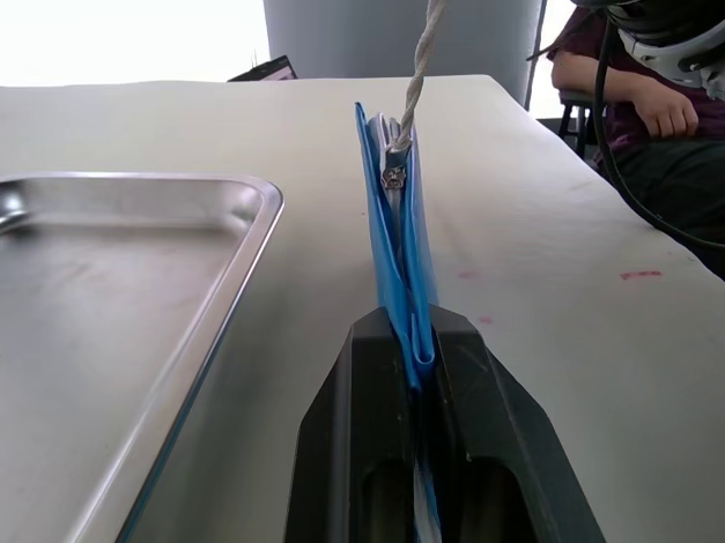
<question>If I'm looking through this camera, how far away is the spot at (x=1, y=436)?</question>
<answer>Approximately 160mm</answer>
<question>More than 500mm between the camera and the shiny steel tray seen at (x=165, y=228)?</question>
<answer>No</answer>
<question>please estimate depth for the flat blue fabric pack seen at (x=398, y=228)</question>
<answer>Approximately 100mm</answer>
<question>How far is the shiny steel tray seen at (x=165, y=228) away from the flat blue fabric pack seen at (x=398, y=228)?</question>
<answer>Approximately 230mm</answer>
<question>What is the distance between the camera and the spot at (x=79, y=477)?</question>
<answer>Approximately 144mm</answer>
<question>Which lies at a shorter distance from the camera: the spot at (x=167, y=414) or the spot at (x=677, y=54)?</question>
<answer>The spot at (x=167, y=414)</answer>
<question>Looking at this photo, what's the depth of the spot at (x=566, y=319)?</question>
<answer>Approximately 199mm</answer>
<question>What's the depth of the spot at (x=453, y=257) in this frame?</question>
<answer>Approximately 249mm</answer>
